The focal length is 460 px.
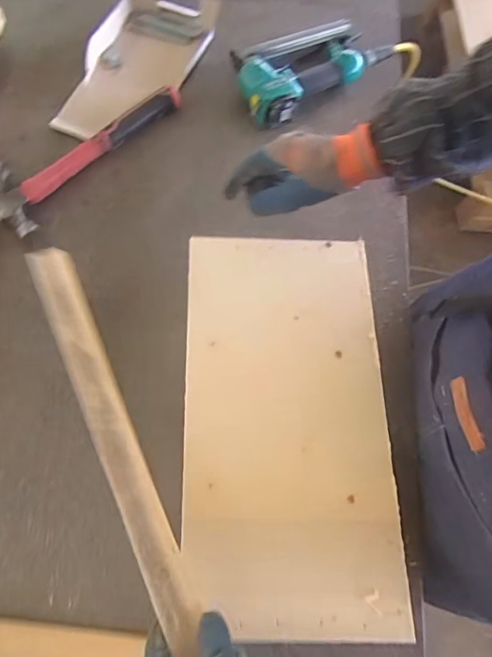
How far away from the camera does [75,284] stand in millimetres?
528

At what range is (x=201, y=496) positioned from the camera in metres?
0.49

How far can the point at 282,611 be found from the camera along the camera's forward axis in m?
0.47

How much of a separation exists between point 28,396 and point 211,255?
0.28 meters

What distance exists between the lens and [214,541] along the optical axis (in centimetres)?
47.7

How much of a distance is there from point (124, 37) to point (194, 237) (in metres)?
0.41

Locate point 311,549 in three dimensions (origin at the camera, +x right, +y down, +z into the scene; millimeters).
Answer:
(66, 226, 492)

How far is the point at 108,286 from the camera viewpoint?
599 millimetres

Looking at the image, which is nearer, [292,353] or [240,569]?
[240,569]

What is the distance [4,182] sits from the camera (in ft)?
2.03

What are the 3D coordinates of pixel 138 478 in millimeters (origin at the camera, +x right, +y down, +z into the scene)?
(-105, 144, 445)

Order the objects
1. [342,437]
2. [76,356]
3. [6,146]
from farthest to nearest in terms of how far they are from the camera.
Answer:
[6,146], [342,437], [76,356]

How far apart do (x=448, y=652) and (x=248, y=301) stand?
1133 millimetres

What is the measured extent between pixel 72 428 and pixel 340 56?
0.67 metres

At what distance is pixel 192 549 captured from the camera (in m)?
0.47

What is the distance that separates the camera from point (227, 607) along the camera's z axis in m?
0.46

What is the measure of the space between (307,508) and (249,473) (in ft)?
0.23

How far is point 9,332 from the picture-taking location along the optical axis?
56.3 cm

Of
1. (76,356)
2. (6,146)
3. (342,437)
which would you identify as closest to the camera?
(76,356)

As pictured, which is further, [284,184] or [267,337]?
[267,337]

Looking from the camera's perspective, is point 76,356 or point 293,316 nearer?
point 76,356

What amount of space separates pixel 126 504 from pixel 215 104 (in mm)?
585

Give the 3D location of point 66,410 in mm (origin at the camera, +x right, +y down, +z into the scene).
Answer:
(-218, 99, 545)
